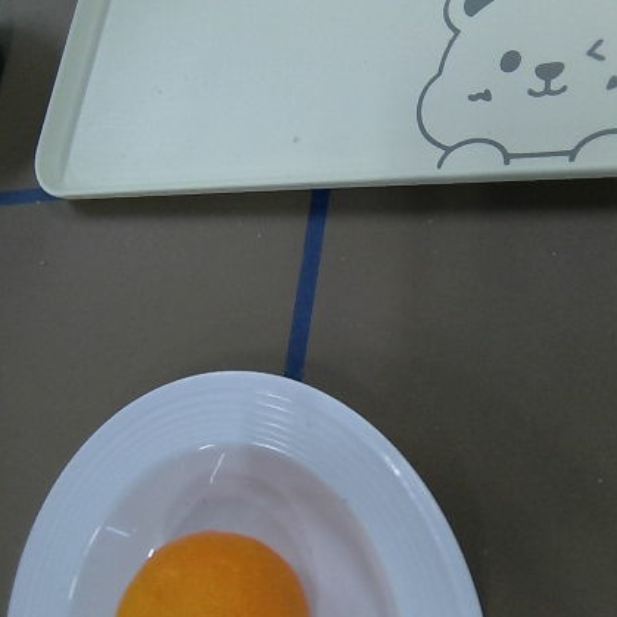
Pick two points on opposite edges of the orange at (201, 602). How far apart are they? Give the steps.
Actual span: about 6.9 cm
Edges: (121, 602), (307, 602)
Span in the image = 307 - 121 = 186 px
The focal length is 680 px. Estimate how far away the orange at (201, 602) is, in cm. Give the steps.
Distance = focal length * actual span / span in the image = 680 * 6.9 / 186 = 25.2 cm
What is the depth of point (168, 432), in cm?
29.7
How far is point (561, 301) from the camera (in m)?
0.26
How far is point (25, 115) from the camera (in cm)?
46.2
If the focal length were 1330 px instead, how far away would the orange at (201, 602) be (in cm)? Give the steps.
Distance = focal length * actual span / span in the image = 1330 * 6.9 / 186 = 49.3 cm
